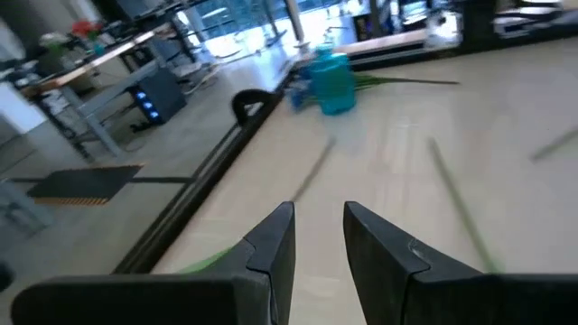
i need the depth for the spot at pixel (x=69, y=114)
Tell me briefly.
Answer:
In this image, the depth of the spot at pixel (x=69, y=114) is roughly 3.10 metres.
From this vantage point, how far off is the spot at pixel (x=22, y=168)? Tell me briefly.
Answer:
Along the camera's viewing axis, the spot at pixel (x=22, y=168) is 3.83 metres out.
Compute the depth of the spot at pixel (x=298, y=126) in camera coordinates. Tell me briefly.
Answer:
The z-distance from the camera to the spot at pixel (x=298, y=126) is 0.51 metres.
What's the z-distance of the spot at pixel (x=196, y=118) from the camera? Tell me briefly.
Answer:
The estimated depth of the spot at pixel (x=196, y=118) from the camera is 3.20 metres.
